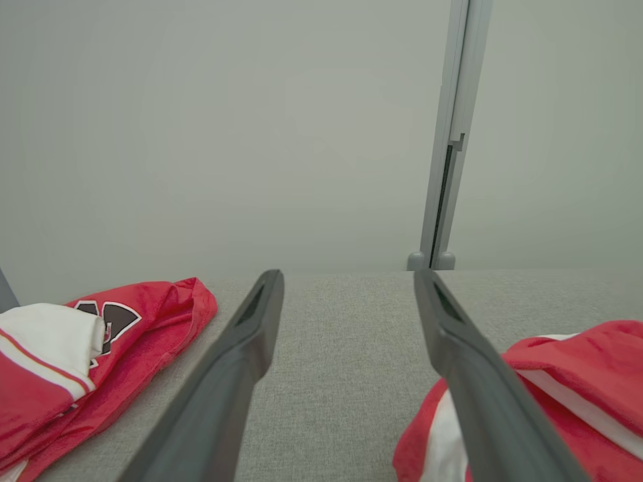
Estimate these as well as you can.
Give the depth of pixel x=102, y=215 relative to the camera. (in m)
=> Somewhere near 0.726 m.
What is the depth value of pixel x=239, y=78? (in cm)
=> 61.6 cm.
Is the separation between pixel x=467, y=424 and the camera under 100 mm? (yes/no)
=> Yes.
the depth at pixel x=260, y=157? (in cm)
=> Its depth is about 67.1 cm.
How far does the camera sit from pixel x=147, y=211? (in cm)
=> Roughly 72.2 cm from the viewpoint.
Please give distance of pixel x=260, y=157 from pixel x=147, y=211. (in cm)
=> 26.8 cm or so.
